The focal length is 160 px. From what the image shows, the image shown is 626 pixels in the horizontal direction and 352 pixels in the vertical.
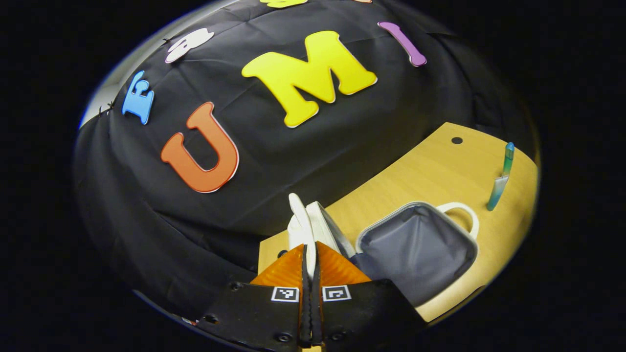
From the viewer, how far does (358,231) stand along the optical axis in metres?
0.431

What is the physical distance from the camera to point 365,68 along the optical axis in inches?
14.55

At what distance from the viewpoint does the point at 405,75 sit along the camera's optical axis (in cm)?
37.9

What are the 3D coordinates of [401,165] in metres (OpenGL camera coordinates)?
(0.352, 0.052, -0.542)

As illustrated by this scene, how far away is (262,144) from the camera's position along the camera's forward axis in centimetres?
44.5

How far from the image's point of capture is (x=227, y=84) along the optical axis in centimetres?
34.0

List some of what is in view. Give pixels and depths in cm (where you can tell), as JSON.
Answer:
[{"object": "suitcase", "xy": [415, 249], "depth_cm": 27.2}, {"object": "white lid", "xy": [307, 228]}, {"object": "wooden tabletop", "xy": [430, 171], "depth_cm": 43.5}, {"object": "blue-green tube", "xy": [502, 178]}, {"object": "white handle", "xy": [462, 214]}]

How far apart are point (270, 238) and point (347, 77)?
0.748 metres

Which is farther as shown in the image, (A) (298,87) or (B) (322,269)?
(A) (298,87)

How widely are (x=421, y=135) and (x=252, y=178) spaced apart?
27.22 inches

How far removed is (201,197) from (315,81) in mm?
602

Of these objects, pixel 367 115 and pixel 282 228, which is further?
pixel 282 228

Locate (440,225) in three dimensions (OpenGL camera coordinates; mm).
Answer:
(314, -133, -264)

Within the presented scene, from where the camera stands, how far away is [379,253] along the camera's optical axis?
31.6cm

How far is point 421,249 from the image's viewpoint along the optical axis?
262mm

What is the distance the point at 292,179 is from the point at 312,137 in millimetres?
169

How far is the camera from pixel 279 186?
51.3cm

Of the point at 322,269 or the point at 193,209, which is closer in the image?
the point at 322,269
